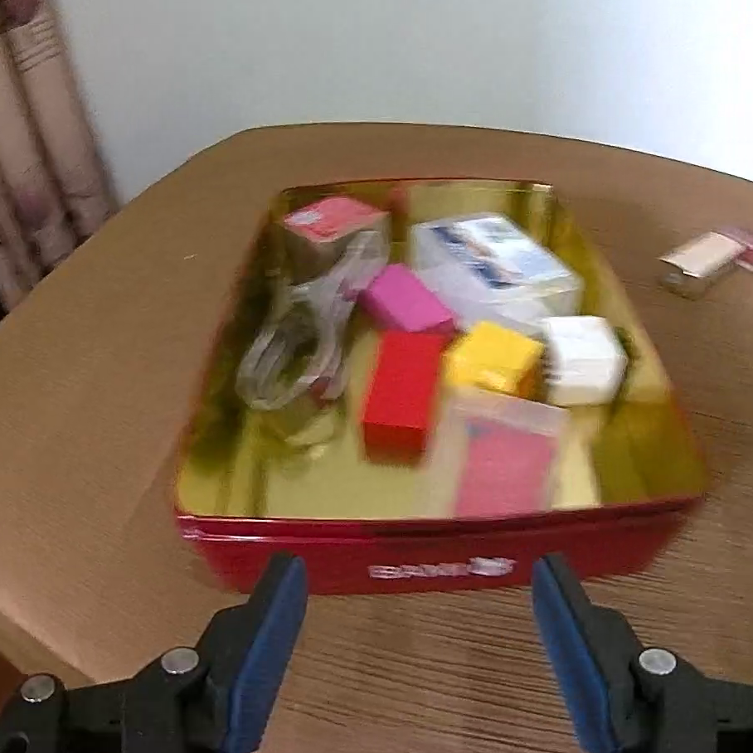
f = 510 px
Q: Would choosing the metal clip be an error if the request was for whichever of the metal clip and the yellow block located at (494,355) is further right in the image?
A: yes
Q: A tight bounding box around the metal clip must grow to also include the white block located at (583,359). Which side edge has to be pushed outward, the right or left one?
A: right
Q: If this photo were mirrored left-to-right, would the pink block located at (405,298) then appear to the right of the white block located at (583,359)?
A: yes
